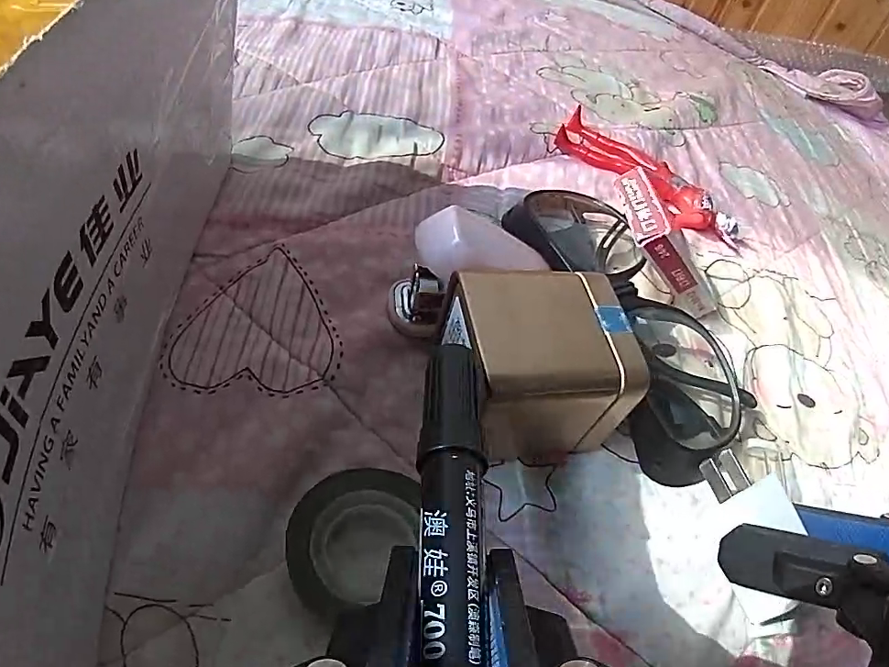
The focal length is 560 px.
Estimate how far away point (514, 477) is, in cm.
18.5
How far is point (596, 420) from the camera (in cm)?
17.2
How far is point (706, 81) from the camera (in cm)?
41.6
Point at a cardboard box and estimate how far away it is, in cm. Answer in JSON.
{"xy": [559, 353], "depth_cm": 15.6}
